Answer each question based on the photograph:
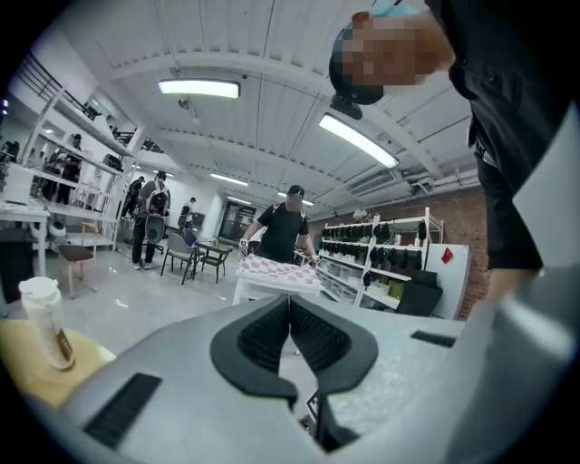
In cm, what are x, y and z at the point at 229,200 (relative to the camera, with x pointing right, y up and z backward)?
(-220.8, 103.7, -478.8)

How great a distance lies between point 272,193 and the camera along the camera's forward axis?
4.80m

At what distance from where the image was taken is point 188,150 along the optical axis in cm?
313.6

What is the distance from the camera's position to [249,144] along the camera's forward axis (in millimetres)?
2676

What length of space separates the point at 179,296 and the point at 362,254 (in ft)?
10.50

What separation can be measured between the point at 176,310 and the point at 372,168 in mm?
3865

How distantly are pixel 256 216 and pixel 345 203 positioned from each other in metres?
3.21

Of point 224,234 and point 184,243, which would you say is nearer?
point 184,243

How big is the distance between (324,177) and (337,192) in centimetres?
78.4

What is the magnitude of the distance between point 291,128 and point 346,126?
1.07m

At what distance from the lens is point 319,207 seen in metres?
5.24

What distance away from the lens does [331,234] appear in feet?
12.99

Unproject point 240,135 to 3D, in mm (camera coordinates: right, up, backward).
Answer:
(-999, 1920, -2407)

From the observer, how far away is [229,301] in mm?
1856

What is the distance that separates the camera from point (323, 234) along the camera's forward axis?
4348mm

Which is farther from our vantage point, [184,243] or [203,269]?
[203,269]

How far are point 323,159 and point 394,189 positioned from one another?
1574 millimetres

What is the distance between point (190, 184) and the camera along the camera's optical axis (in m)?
4.38

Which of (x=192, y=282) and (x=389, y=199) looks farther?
(x=389, y=199)

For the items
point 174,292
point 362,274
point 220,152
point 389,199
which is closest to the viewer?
point 174,292

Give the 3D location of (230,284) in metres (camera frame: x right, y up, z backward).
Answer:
(-1.178, -1.122, -2.516)

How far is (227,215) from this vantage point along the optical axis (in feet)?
15.71

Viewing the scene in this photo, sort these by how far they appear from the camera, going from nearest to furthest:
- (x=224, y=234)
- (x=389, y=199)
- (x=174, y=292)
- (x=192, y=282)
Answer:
(x=174, y=292) → (x=192, y=282) → (x=389, y=199) → (x=224, y=234)
